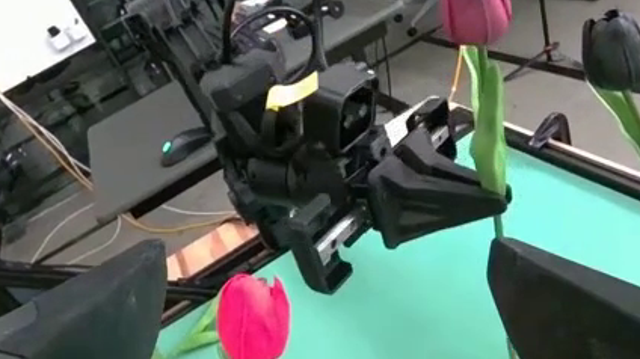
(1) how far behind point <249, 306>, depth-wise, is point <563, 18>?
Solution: How much farther point <563, 18> is than point <249, 306> from the camera: 2.63 meters.
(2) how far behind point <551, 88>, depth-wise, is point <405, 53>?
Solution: How much farther point <405, 53> is than point <551, 88> from the camera: 0.91 meters.
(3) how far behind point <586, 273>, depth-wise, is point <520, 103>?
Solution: How much farther point <520, 103> is than point <586, 273> from the camera: 2.28 meters.
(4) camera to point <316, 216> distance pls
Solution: In camera coordinates, point <316, 216> has a depth of 0.28 meters.
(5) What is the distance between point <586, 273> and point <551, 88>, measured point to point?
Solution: distance from point <586, 273> to point <551, 88> is roughly 2.55 meters
